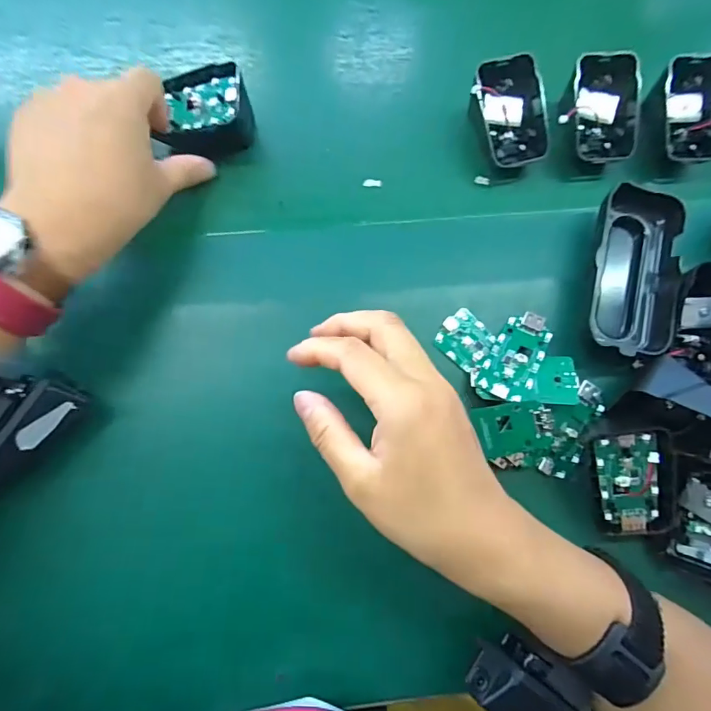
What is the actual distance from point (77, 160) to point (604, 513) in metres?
0.349

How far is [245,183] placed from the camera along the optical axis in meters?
0.343

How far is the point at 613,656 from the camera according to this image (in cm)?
20.7

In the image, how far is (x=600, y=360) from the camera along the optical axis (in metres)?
0.314

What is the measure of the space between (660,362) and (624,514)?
0.093 metres

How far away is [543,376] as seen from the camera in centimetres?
28.4

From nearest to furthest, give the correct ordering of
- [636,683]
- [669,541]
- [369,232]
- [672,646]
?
[636,683] < [672,646] < [669,541] < [369,232]

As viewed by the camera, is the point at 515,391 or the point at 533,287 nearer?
the point at 515,391

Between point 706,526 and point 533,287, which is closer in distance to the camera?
point 706,526

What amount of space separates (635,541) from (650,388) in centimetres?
10.0

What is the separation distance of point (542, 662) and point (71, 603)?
0.272m

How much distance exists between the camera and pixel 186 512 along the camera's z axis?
32.2 centimetres

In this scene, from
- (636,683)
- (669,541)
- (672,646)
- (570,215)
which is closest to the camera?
(636,683)

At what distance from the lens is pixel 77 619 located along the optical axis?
27.2 centimetres

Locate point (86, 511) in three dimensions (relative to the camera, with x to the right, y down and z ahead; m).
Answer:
(-0.172, 0.100, 0.286)

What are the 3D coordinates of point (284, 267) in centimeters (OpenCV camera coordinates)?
(-5.7, -7.0, 36.7)

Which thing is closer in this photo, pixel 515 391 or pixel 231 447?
pixel 515 391

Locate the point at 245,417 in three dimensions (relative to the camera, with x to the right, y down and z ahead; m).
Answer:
(-0.086, 0.048, 0.353)

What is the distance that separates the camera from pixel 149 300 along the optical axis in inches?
12.47

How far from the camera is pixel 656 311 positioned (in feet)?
0.962

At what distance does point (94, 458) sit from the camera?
292 millimetres

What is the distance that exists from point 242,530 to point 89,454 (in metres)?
0.119

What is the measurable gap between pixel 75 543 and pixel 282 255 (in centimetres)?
24.5
